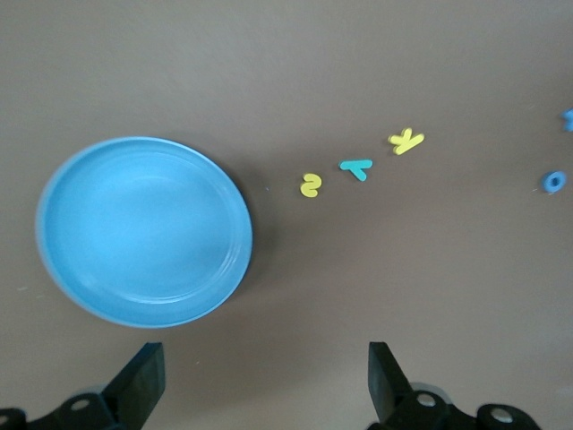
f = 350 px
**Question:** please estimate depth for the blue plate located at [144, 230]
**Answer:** roughly 34.9 centimetres

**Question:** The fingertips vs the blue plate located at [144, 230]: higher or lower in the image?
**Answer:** lower

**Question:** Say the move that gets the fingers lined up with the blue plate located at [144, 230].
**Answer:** left by 13.6 centimetres / up by 3.4 centimetres

